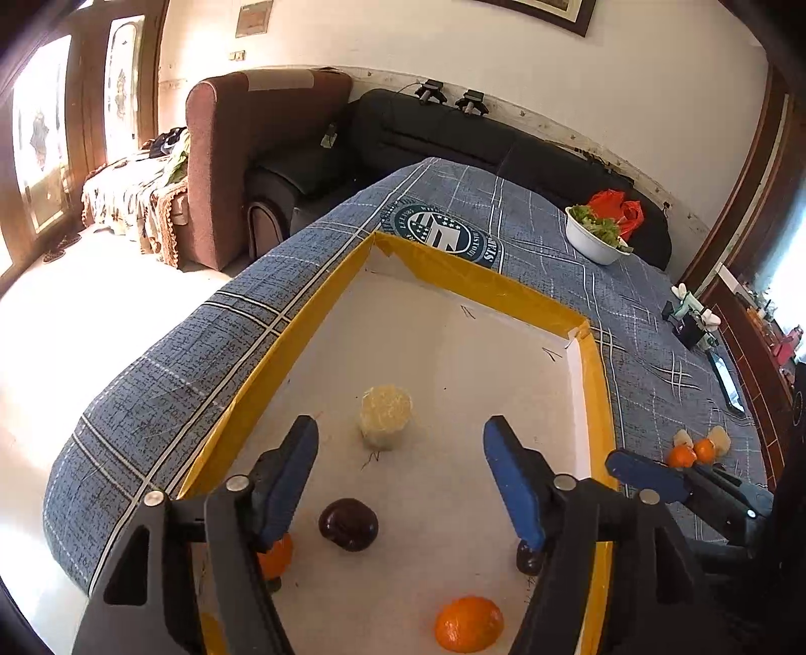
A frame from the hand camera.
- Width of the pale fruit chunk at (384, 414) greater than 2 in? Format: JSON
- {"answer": false}
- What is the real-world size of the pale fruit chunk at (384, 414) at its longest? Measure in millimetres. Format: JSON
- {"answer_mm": 39}
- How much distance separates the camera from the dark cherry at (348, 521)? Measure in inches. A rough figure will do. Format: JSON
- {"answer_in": 5}
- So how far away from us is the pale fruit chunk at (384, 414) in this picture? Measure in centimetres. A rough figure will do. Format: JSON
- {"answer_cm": 16}
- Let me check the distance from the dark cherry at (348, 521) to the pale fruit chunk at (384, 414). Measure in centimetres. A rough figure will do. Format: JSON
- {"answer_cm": 6}
